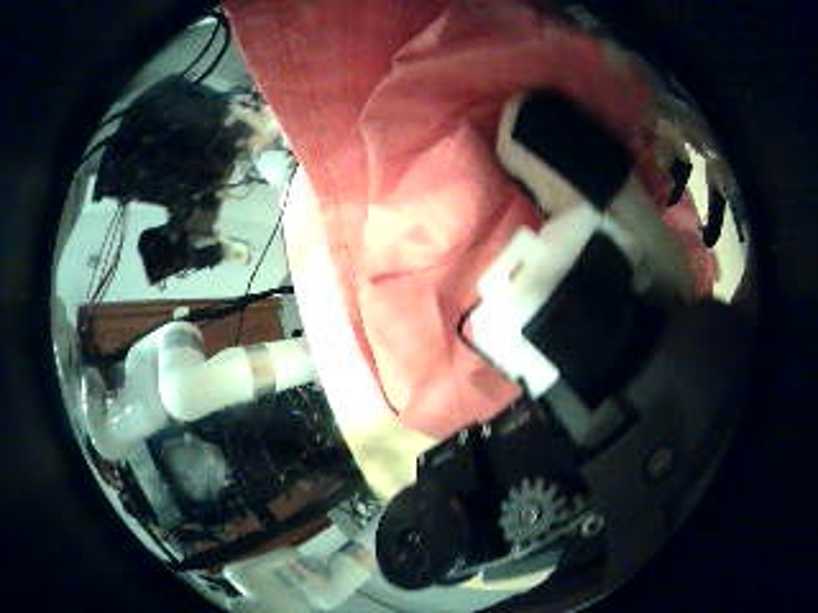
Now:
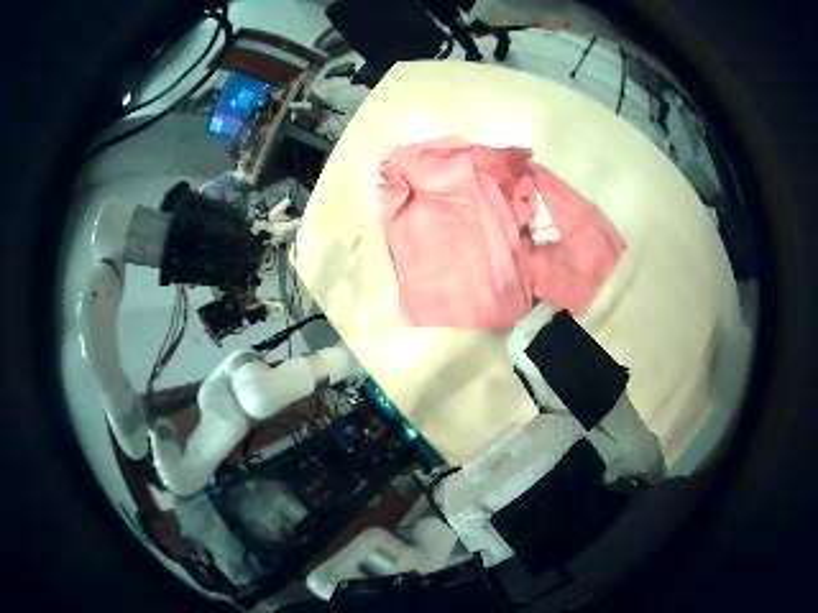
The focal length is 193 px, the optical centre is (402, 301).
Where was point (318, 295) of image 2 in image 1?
[292, 257]
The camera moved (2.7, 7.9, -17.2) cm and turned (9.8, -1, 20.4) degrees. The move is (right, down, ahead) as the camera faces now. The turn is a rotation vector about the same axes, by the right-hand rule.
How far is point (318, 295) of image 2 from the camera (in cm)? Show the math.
Match in image 1: (292, 257)
Lens distortion: too large to triangulate
Depth by eye ≈ 54.2 cm
